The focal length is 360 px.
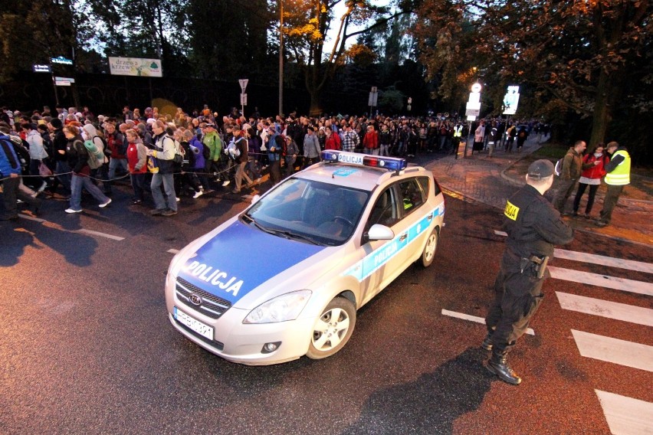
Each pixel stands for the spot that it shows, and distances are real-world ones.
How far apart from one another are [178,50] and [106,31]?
23.2ft

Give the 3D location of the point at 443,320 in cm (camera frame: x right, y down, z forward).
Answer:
(143, 126, 446)

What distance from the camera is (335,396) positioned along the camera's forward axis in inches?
126

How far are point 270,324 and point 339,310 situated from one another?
0.76 metres

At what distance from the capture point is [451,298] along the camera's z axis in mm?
5000

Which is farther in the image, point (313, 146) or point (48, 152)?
point (313, 146)

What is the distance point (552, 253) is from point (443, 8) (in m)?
12.0

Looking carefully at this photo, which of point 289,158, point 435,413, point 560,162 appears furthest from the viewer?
point 289,158

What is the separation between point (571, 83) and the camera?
12.3 meters

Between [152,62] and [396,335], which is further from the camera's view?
[152,62]

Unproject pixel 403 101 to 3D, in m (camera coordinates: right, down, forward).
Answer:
(9.25, -13.95, 43.72)

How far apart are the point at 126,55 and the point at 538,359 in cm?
3257

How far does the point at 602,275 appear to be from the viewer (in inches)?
237

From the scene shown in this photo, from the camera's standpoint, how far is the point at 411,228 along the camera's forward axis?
485 centimetres

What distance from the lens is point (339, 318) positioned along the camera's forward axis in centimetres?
365

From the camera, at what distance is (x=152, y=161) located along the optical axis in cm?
780

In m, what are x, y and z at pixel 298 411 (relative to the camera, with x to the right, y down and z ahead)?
(-0.23, 1.62, 3.04)

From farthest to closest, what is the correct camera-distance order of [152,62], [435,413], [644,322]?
[152,62] → [644,322] → [435,413]

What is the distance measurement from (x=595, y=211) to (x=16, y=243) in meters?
12.9

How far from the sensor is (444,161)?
60.9ft

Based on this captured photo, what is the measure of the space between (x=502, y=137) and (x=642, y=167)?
1389 centimetres

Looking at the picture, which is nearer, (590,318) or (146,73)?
(590,318)

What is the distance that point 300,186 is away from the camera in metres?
4.70
